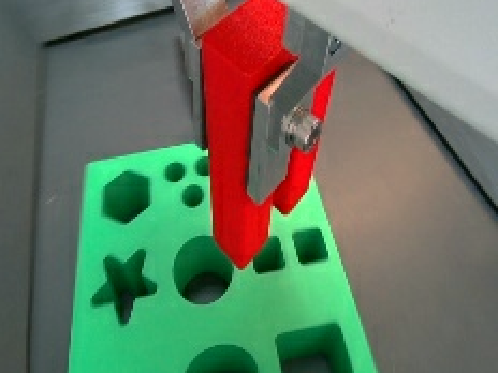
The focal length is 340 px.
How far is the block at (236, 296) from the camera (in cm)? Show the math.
Real span ~ 22.5 cm
Edges: (72, 334), (342, 272)
Span in the image = sqrt((342 - 72)**2 + (334 - 272)**2) = 277 px
Depth = focal length * real span / span in the image = 340 * 22.5 / 277 = 27.6 cm
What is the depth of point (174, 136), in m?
0.44
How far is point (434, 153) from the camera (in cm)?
40.6
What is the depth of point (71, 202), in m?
0.40
